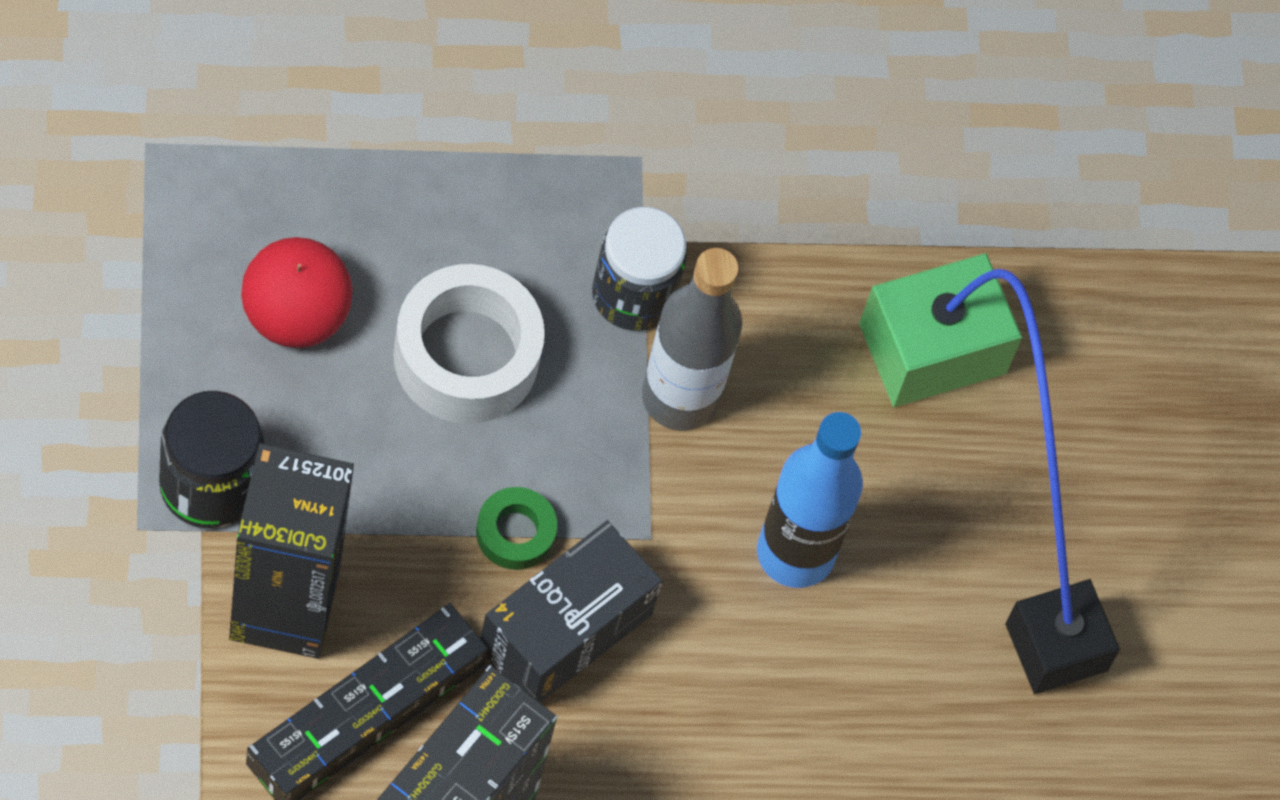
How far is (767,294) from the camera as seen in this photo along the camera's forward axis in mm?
3718

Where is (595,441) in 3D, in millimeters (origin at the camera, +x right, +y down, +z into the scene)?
(-34, 31, 3652)

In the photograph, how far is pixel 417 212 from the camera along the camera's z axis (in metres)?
3.712

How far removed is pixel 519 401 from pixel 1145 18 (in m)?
1.341

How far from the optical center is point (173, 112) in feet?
15.226

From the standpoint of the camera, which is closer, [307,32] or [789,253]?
[789,253]

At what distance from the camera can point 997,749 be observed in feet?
11.775

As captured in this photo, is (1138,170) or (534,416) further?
(1138,170)

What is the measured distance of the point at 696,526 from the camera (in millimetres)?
3635

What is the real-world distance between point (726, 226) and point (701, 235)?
27 millimetres

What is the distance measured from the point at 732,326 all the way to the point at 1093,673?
38.4cm

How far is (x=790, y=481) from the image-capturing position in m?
3.493

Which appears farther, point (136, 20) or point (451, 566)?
point (136, 20)

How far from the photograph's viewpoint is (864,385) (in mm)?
3696

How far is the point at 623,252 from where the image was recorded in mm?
3609

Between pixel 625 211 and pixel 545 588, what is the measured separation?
30.2 centimetres

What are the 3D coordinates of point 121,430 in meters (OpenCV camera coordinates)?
(-0.484, 0.028, 4.505)
